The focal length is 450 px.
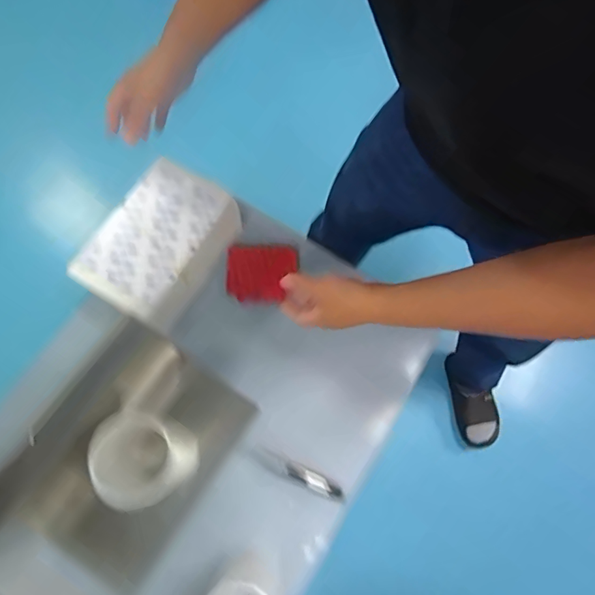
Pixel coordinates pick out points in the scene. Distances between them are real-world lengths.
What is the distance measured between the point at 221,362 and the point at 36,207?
1852 mm

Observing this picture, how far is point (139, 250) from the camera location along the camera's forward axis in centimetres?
61.9

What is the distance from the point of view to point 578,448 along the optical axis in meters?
1.581

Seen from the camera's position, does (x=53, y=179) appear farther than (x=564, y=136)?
Yes

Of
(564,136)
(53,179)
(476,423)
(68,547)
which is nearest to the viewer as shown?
(564,136)

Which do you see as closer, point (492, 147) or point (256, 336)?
point (492, 147)

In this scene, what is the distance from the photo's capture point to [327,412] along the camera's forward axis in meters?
0.649

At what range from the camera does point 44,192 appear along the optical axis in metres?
2.114

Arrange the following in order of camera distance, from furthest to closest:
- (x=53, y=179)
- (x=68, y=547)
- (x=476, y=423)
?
(x=53, y=179), (x=476, y=423), (x=68, y=547)

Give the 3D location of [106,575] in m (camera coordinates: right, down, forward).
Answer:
(-0.248, 0.360, 0.587)

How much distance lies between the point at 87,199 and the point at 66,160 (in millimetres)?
206

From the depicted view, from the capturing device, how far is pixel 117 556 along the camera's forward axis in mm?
603

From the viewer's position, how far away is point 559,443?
161.0 cm

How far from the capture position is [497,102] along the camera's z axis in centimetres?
38.6

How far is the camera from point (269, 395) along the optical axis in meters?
0.668

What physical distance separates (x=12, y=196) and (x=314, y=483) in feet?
6.615

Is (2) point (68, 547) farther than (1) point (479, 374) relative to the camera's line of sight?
No

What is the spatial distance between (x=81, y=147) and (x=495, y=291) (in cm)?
237.9

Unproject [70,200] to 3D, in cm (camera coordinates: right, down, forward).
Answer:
(-110.3, -47.0, 220.1)

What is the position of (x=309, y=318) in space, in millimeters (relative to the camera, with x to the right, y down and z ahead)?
(14, 25, 544)

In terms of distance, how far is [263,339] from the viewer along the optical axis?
2.275ft

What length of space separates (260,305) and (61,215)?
185.2 cm

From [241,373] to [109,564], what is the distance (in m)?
0.299
